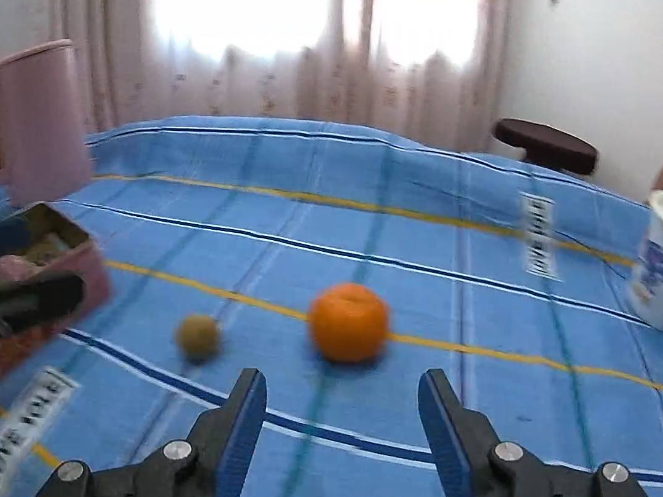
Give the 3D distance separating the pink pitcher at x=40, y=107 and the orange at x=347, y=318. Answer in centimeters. Around 47.1 centimeters
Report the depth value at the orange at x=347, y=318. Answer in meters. Around 0.201 meters
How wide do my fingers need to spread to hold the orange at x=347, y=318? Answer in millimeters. Around 45 millimeters
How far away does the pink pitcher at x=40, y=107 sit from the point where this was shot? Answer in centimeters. Around 32.9 centimeters
